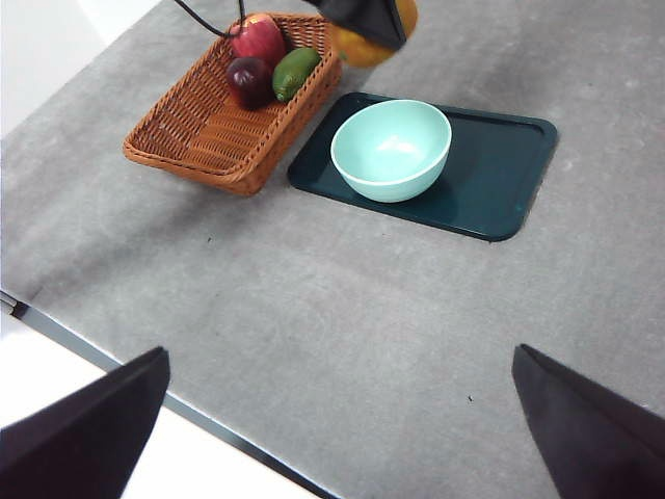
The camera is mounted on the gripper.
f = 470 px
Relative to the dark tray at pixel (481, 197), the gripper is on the left.
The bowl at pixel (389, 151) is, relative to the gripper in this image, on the right.
